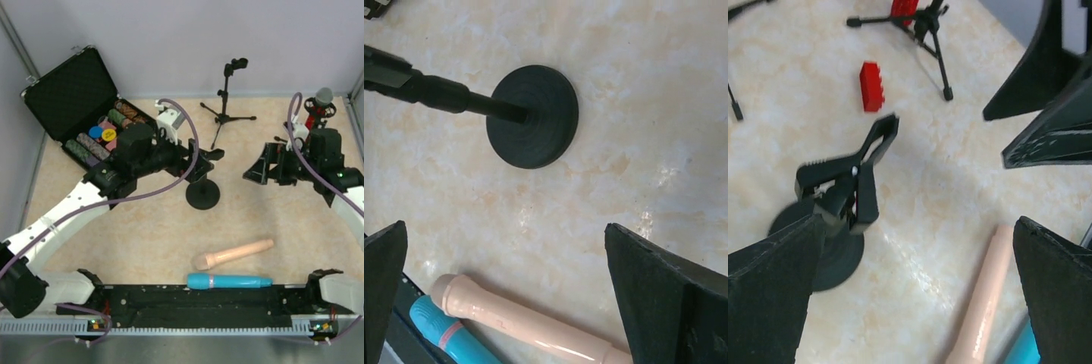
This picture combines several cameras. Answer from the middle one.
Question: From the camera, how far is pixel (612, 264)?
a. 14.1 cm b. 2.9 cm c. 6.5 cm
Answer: a.

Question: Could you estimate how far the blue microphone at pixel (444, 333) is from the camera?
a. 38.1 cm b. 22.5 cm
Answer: a.

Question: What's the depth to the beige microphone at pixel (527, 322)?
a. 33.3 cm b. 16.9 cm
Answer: a.

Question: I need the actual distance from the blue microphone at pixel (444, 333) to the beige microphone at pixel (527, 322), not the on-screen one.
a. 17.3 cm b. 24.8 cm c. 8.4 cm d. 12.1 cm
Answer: d.

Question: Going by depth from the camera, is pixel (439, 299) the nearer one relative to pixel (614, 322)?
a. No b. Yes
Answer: a.

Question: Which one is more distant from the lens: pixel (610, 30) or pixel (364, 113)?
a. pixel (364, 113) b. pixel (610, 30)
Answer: a.

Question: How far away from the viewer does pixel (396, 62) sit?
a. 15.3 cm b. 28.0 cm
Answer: a.

